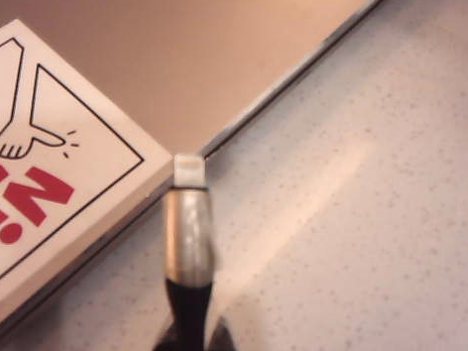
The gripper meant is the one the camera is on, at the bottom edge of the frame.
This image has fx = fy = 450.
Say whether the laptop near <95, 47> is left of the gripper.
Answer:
yep
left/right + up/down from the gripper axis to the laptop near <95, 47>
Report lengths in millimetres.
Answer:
It's 47 millimetres to the left and 32 millimetres up.
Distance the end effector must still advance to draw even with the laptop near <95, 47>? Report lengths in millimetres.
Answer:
I'd say 106 millimetres.
